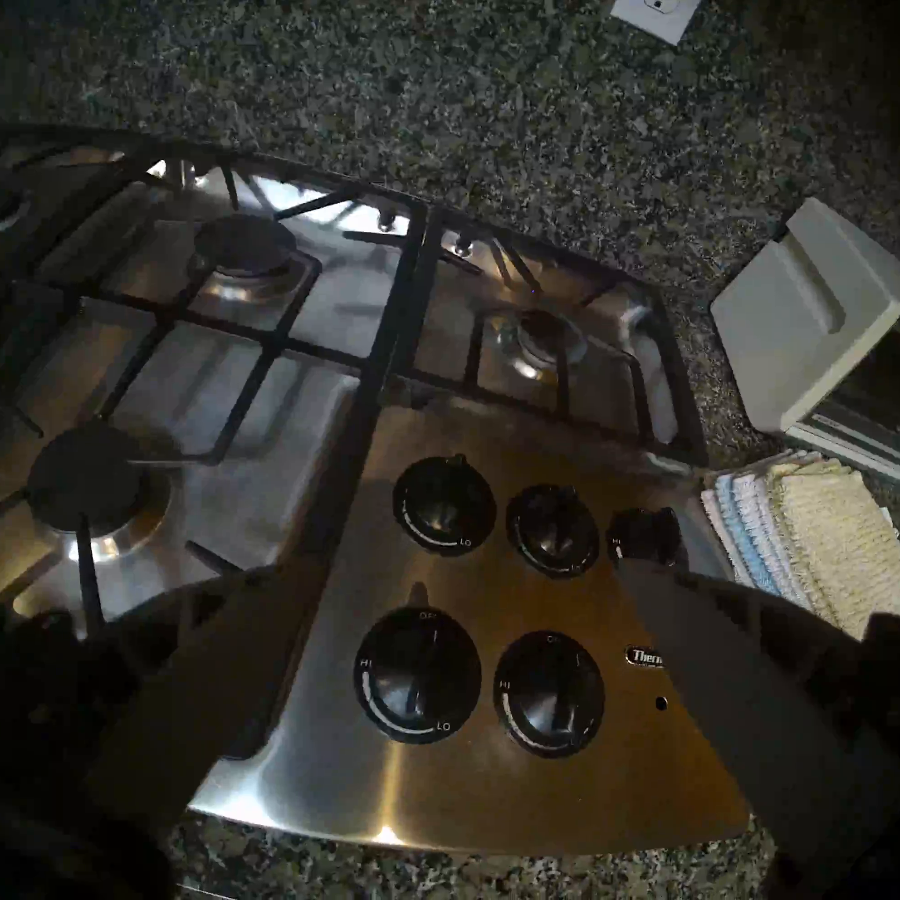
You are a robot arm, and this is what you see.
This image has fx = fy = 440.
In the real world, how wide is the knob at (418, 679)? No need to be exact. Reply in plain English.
The breadth of the knob at (418, 679) is about 3 inches.
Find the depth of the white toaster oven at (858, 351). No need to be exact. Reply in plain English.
From the lens, the white toaster oven at (858, 351) is about 13 inches away.
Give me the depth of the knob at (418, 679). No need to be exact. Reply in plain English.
Along the camera's viewing axis, the knob at (418, 679) is 9 inches out.
